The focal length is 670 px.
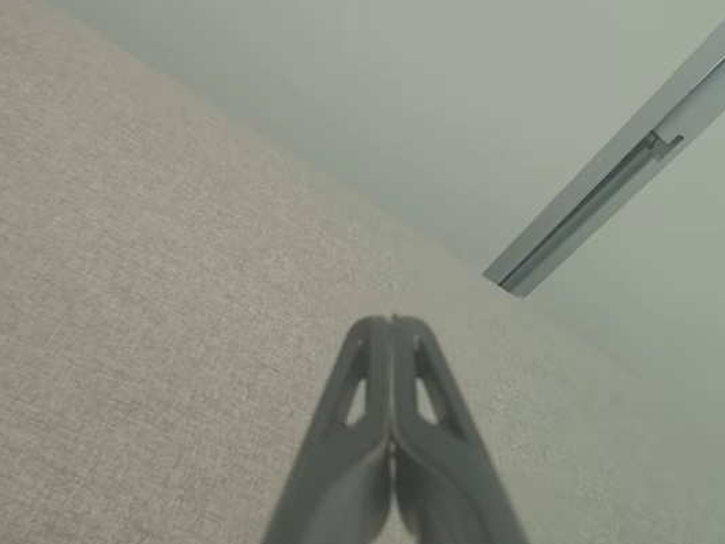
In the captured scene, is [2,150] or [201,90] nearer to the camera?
[2,150]

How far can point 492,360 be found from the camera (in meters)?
0.37

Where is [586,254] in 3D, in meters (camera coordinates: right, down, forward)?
(0.273, -0.022, 0.806)

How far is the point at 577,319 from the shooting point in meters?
0.85

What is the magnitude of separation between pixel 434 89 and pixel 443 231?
0.17 m

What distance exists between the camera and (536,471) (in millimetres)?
314

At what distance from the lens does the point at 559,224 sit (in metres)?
0.78

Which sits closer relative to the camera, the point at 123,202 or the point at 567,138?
the point at 123,202

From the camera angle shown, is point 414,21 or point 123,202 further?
point 414,21

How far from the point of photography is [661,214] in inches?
30.42

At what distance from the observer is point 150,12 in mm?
655

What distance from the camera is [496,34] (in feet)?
2.17

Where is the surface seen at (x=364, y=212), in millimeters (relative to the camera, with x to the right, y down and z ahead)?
(1, -38, 429)

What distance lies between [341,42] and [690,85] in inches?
14.49

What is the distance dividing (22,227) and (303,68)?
484 mm

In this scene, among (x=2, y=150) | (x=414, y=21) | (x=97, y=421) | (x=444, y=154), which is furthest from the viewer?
(x=444, y=154)

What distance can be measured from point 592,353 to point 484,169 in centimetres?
30.7

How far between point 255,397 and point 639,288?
0.70 m

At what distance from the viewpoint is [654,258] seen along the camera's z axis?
31.66 inches

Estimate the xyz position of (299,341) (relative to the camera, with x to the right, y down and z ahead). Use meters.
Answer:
(-0.026, 0.029, 0.281)

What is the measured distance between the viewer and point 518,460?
1.019 feet

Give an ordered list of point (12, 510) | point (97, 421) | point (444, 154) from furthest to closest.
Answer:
point (444, 154) > point (97, 421) > point (12, 510)

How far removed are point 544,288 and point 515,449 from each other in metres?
0.54
